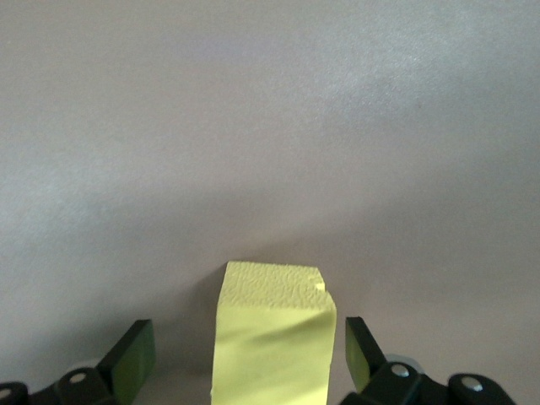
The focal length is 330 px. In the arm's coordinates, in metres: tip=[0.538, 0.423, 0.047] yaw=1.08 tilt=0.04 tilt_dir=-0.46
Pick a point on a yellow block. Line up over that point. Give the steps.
Yellow block: pixel (276, 310)
Spot straight below the gripper: (250, 322)
Error right in the image ≈ 0.013 m
Error up in the image ≈ 0.009 m
Image right, in the arm's axes = (cos(yaw), sin(yaw)) = (cos(1.08), sin(1.08)) = (0.471, 0.882)
Image up, in the arm's axes = (-sin(yaw), cos(yaw)) = (-0.882, 0.471)
Move = error right × image right + error up × image up = 0.013 × (0.471, 0.882) + 0.009 × (-0.882, 0.471) = (-0.002, 0.016) m
Target = tip + move = (0.538, 0.423) + (-0.002, 0.016) = (0.536, 0.439) m
Length of the move = √((-0.002)² + 0.016²) = 0.016 m
Lined up before moving (within 0.02 m)? 0.016 < 0.02, so yes
